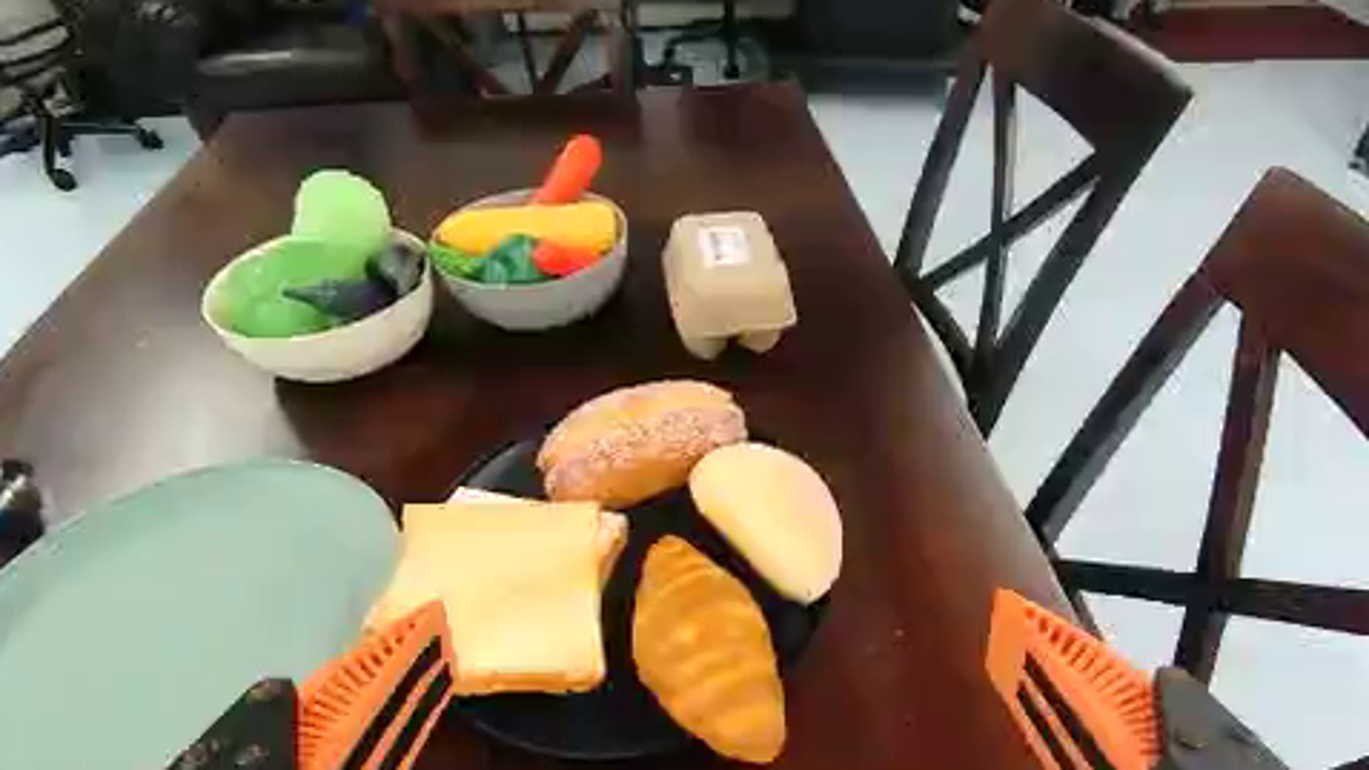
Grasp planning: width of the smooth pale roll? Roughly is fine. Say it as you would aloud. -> six centimetres
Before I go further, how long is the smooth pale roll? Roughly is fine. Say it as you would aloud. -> ten centimetres
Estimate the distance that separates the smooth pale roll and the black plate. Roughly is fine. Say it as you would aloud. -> fifteen centimetres
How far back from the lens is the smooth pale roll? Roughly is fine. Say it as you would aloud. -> thirty-nine centimetres
